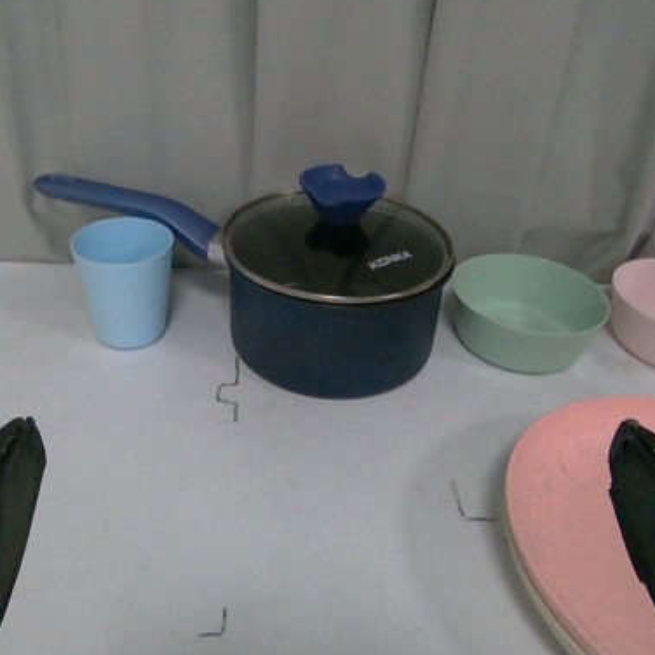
L/R offset to the cream-beige plate seen at x=535, y=587 from the tips, in cm? -> right by 13.6 centimeters
What is the remaining forward travel for the fingers to reach the cream-beige plate seen at x=535, y=587, in cm? -> roughly 14.5 centimeters
Vertically, in the tool's frame, how far is it from the tool tip's line to the cream-beige plate seen at x=535, y=587, in cm? -> down by 23.9 centimeters
